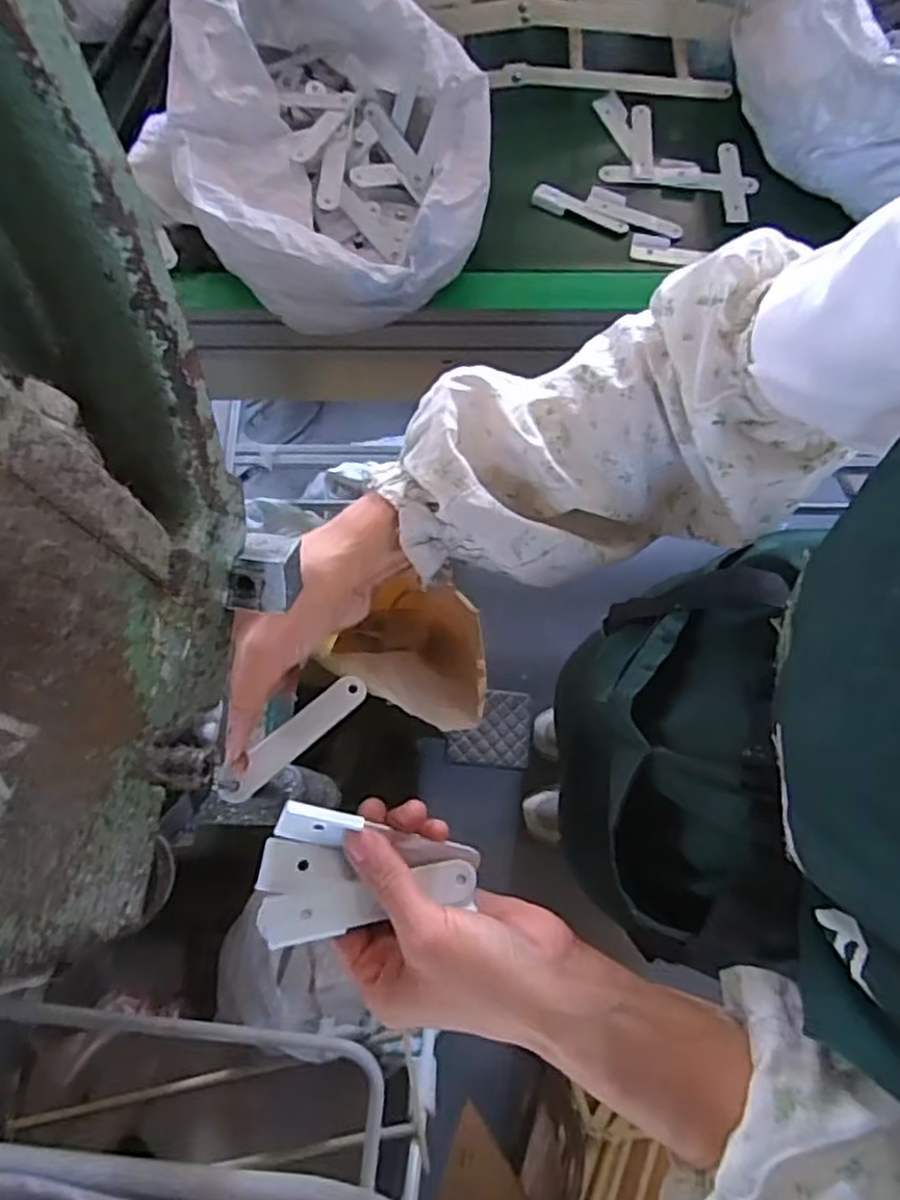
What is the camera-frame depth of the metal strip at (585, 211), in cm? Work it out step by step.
Opposite edges: (533, 192), (627, 233)
Real size parallel to the image plane: about 9.9 cm
Apparent size = sqrt((627 - 533)^2 + (233 - 192)^2) = 103 px
Focal length: about 720 px
Depth = focal length * real size / apparent size = 720 * 9.9 / 103 = 69.2 cm
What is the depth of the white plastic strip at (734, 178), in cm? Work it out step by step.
Opposite edges: (735, 144), (740, 224)
Real size parallel to the image plane: about 7.9 cm
Apparent size = sqrt((740 - 735)^2 + (224 - 144)^2) = 80 px
Depth = focal length * real size / apparent size = 720 * 7.9 / 80 = 71.1 cm
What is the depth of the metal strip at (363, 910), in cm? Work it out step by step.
Opposite edges: (256, 925), (477, 881)
Real size parallel to the image plane: about 10.4 cm
Apparent size = sqrt((477 - 256)^2 + (925 - 881)^2) = 225 px
Depth = focal length * real size / apparent size = 720 * 10.4 / 225 = 33.3 cm
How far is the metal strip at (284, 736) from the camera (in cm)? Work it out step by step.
Opposite edges: (219, 796), (365, 684)
Real size parallel to the image plane: about 9.5 cm
Apparent size = sqrt((365 - 219)^2 + (796 - 684)^2) = 184 px
Depth = focal length * real size / apparent size = 720 * 9.5 / 184 = 37.2 cm
